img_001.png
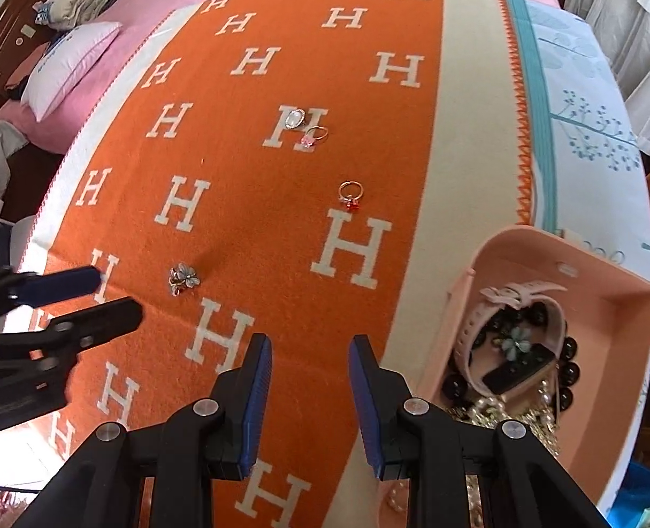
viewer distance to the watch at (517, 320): 6.7 inches
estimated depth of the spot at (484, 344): 6.8 inches
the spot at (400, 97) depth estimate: 9.6 inches
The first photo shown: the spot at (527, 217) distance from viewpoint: 7.7 inches
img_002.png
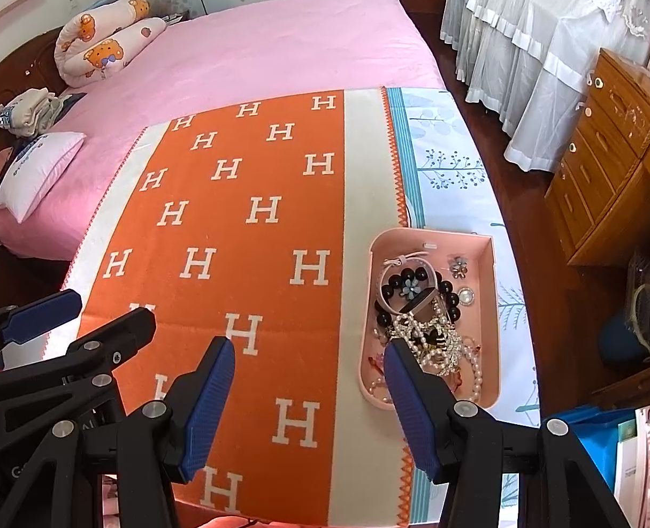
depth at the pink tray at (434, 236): 13.3 inches
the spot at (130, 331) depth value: 5.2 inches
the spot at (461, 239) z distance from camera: 13.2 inches
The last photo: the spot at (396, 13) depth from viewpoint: 46.5 inches
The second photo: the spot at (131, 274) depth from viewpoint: 16.4 inches
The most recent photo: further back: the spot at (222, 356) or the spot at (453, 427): the spot at (222, 356)
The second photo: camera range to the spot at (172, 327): 14.4 inches
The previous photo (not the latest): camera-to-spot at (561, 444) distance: 5.7 inches
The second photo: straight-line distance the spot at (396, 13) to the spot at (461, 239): 56.5 inches
